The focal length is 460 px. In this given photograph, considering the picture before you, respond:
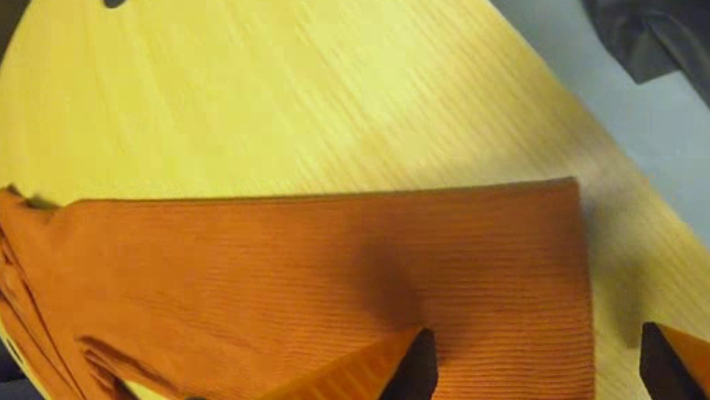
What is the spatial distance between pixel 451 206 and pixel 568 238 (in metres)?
0.04

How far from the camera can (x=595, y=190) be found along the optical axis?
0.12 metres

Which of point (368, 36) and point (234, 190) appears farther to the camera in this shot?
point (234, 190)

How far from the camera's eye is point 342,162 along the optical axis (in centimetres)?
15.6

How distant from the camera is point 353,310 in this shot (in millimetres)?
159

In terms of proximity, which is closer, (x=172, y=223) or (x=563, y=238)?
(x=563, y=238)

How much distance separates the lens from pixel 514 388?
0.444 ft

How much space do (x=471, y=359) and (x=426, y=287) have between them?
32 millimetres

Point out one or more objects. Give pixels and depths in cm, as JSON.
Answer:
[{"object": "light yellow wooden tabletop", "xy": [276, 40], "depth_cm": 16.2}]

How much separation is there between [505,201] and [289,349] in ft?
0.37

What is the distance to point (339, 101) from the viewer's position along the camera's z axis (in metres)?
0.15

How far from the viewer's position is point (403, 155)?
0.478 feet

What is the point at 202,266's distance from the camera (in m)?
0.19

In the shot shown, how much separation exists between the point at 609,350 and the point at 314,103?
141mm

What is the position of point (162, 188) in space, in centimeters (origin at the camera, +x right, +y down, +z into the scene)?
(-9.5, -0.2, 20.1)

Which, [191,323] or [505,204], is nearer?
[505,204]

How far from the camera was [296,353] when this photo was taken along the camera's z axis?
0.570 feet

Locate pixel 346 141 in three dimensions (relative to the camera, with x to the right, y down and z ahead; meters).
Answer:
(-0.003, -0.022, 0.154)
